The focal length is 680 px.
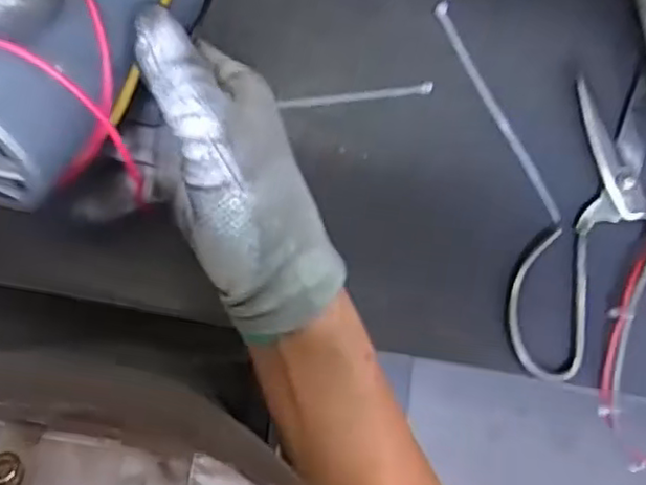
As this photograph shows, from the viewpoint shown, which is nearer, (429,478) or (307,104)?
(429,478)

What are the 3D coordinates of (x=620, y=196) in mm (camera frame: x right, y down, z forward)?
(174, -29, 432)

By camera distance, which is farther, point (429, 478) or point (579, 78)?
point (579, 78)

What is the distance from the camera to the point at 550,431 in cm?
123.6

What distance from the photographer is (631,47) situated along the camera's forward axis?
0.450 meters

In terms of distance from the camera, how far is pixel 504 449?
129.7cm

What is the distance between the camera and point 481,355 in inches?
16.65

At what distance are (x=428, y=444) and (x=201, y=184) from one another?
1180 millimetres

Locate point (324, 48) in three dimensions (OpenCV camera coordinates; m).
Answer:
(-0.001, -0.117, 0.408)

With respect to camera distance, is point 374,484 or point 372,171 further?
point 372,171

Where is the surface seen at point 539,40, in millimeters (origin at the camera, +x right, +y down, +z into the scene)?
(130, -124, 433)

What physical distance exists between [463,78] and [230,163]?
0.702ft

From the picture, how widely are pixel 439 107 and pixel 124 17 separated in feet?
0.700

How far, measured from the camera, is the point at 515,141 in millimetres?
433

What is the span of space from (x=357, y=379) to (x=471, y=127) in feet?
0.628

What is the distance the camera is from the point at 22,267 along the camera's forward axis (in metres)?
0.361

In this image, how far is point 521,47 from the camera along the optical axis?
432mm

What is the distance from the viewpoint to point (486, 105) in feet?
1.407

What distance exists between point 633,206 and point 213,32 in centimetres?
27.4

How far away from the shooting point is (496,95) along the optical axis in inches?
17.12

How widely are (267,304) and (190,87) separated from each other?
3.69 inches
